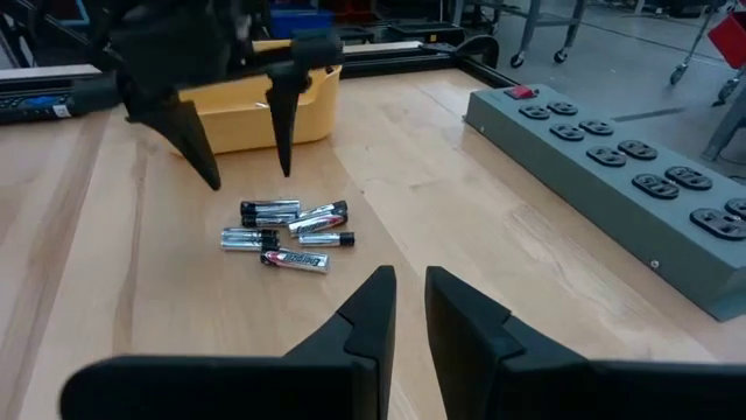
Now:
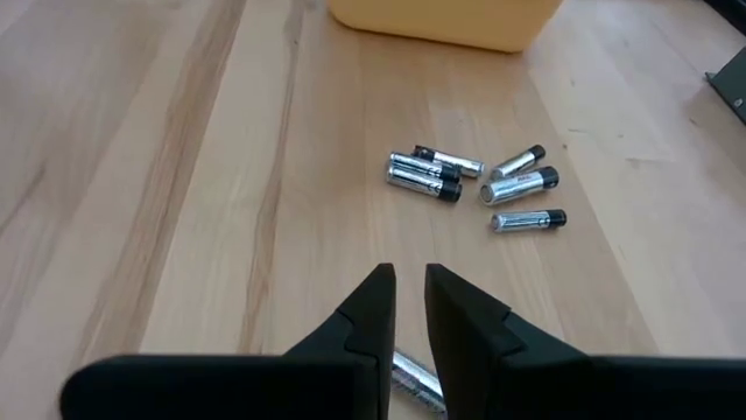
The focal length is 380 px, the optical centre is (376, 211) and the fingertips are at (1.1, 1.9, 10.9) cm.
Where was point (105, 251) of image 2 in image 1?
out of view
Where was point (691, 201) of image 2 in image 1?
[458, 201]
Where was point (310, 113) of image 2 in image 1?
[157, 224]
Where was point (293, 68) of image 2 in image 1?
[140, 198]
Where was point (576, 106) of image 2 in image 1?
[370, 163]
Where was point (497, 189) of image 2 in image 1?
[300, 225]
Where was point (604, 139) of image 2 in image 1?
[392, 179]
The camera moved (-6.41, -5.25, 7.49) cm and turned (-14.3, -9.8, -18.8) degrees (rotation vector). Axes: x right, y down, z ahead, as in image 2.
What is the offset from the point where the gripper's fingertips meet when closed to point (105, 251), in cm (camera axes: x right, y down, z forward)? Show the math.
Same point in image 1: out of view, so can't triangulate
Depth by eye: about 16.7 cm
Right of the camera: about -12.1 cm
Down from the camera: about 1.8 cm
From the fingertips = (right, down, depth) - fingertips = (-12.1, 1.8, 16.7) - (1.1, 1.9, 10.9) = (-13.2, -0.1, 5.8) cm
Between the fingers? no
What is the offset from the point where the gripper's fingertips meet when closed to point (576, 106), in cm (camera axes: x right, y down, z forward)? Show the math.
Same point in image 1: (370, 163)
Lens distortion: small
Corrected for the turn = (370, 163) rotated by (14.3, 9.8, 18.8) degrees = (470, 73)
Parallax in x = 470 - 576 = -106 px
Pixels from centre = 470 - 376 = 94 px
Depth = (focal length * move right - pixels from centre * move ahead) / parallax = (380 * (-6.41) - 94 * 7.49) / (-106) = (-2435.8 - 704.06) / (-106) = -3139.86 / (-106) = 29.6 cm
Right of the camera: about 15.7 cm
Down from the camera: about -8.3 cm
From the fingertips = (right, down, depth) - fingertips = (15.7, -8.3, 29.6) - (1.1, 1.9, 10.9) = (14.6, -10.2, 18.7) cm
Between the fingers? no
